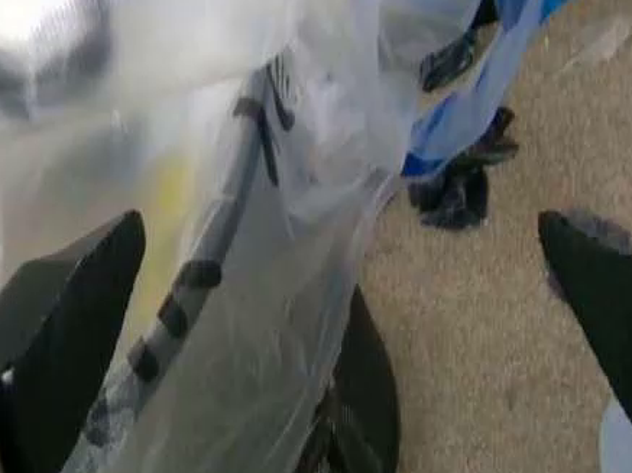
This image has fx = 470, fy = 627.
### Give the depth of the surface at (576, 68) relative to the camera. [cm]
42.7 cm

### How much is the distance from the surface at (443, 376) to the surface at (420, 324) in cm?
3.8 cm

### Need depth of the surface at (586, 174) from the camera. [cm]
39.0 cm

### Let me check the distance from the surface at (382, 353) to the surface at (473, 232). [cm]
11.2 cm

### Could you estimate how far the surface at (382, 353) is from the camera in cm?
38.5 cm

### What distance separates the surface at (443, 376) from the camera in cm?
37.2 cm

